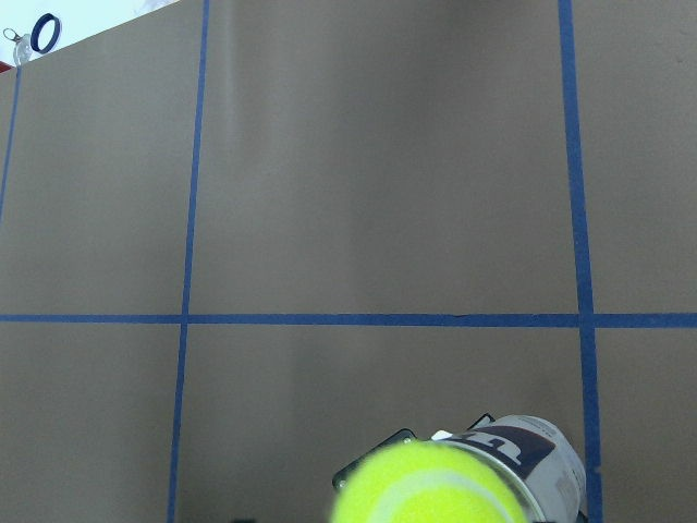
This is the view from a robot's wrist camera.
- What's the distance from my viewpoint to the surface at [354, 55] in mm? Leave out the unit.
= 497
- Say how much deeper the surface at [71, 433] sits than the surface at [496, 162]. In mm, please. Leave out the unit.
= 200
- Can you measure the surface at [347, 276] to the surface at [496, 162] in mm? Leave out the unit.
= 163
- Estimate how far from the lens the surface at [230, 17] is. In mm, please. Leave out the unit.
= 587
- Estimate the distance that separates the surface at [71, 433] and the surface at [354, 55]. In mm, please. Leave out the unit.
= 553
